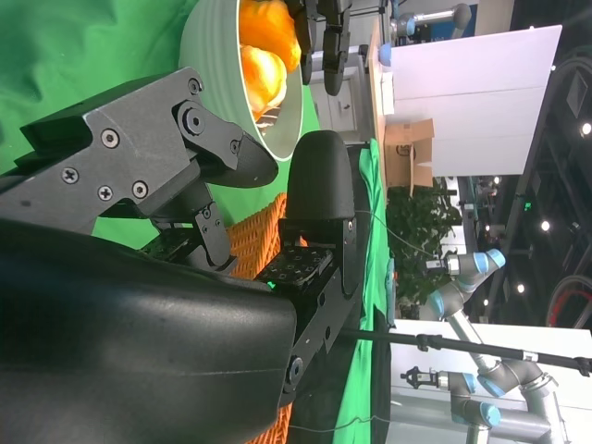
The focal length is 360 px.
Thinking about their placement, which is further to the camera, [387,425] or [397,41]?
[397,41]

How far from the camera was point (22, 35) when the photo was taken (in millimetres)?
227

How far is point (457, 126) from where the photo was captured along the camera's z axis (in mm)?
2524

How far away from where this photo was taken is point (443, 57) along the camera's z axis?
2214mm

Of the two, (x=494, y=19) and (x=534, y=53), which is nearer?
(x=534, y=53)

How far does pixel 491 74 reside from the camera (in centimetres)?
223.1

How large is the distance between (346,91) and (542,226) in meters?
4.43

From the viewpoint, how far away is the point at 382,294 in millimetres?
1576

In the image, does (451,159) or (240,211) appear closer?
(240,211)

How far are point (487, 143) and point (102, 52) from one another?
2790 millimetres

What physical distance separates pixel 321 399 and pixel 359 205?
25.85 inches

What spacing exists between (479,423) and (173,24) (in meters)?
1.48

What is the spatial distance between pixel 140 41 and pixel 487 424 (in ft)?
4.96

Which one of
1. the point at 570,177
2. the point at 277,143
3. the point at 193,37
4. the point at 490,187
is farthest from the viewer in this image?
the point at 490,187

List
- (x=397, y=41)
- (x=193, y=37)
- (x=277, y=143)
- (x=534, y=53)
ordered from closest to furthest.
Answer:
1. (x=193, y=37)
2. (x=277, y=143)
3. (x=534, y=53)
4. (x=397, y=41)

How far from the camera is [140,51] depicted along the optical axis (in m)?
0.33

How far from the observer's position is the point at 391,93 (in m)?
2.31

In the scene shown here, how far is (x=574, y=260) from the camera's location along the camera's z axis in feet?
14.71

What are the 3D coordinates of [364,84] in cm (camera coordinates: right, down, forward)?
(39.1, -83.6, 219.3)

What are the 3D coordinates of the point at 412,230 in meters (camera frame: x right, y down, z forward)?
(1.378, 0.119, 4.458)

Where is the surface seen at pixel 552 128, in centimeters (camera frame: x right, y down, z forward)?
(326.1, -120.7, 460.2)

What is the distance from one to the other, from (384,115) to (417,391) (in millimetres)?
1670

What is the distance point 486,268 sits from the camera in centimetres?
126.5
